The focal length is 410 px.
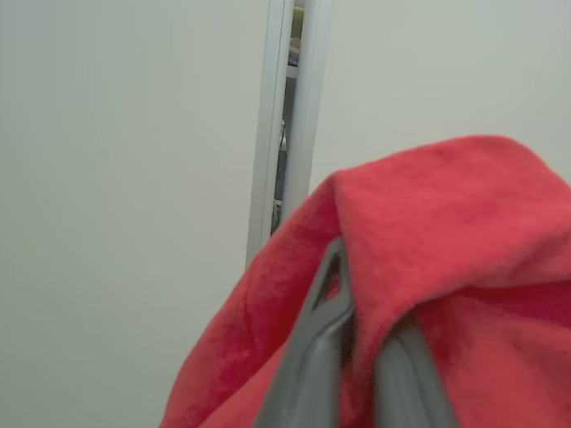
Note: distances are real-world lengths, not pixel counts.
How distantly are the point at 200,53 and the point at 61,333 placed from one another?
393 mm

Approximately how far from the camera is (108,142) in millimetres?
526

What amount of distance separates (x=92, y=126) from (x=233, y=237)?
213 mm

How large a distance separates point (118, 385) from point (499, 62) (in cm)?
75.0

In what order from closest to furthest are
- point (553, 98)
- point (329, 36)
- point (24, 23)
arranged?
point (24, 23) → point (329, 36) → point (553, 98)

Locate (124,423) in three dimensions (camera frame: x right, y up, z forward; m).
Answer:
(-0.226, -0.297, 0.602)

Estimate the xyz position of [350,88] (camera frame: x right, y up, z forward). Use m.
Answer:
(0.093, 0.180, 0.575)

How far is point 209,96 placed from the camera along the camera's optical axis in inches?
21.19

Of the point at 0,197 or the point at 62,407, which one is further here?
the point at 62,407

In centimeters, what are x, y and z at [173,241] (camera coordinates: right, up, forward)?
(-14.4, -3.6, 56.5)

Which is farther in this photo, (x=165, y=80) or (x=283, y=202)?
(x=283, y=202)

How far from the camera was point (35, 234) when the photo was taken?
53.0 cm

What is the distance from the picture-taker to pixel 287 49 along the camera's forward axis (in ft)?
1.801

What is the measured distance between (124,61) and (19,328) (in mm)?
350

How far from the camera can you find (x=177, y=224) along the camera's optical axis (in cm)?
56.2

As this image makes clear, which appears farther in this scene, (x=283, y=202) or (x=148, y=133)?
(x=283, y=202)

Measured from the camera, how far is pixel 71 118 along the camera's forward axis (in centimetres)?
51.3

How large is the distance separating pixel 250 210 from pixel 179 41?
22.6cm

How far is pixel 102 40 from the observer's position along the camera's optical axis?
50.3 centimetres

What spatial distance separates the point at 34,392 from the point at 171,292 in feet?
0.692

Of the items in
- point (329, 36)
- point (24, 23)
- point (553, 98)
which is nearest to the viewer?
point (24, 23)

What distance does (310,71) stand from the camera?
1.841ft

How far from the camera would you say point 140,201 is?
1.796ft
